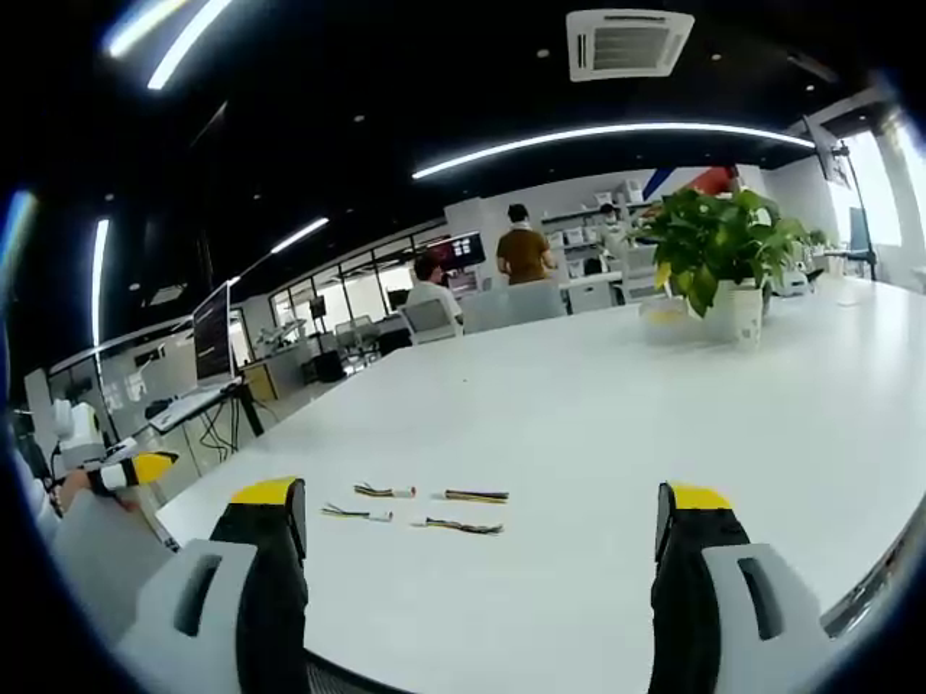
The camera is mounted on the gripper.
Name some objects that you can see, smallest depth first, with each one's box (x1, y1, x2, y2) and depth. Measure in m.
short multicolored wire bundle: [353, 483, 417, 499]; 0.345 m
gray office chair: [462, 280, 566, 334]; 1.366 m
gray office chair: [399, 298, 460, 344]; 2.634 m
black computer monitor: [428, 231, 486, 270]; 3.512 m
black computer monitor: [308, 296, 327, 320]; 4.571 m
gray office chair: [334, 321, 357, 351]; 4.954 m
gray office chair: [353, 315, 381, 353]; 5.032 m

